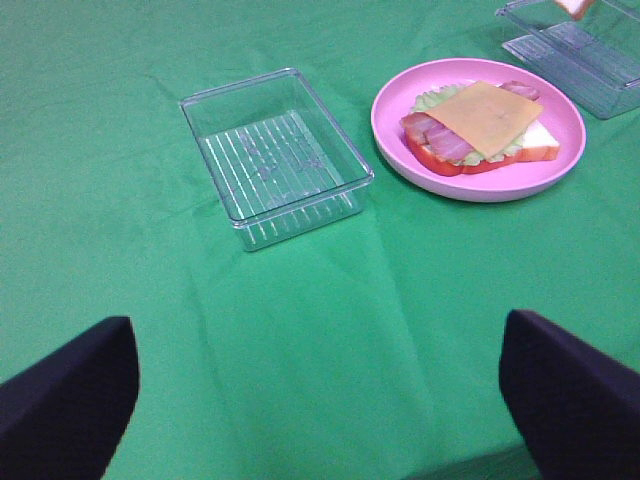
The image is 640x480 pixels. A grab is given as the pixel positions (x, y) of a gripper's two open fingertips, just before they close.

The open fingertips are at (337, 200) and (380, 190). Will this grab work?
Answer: No

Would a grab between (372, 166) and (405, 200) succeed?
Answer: No

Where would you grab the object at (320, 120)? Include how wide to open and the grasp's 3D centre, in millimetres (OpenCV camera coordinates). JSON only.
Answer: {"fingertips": [[293, 128], [337, 109]], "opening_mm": 56, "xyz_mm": [-3, -107, 529]}

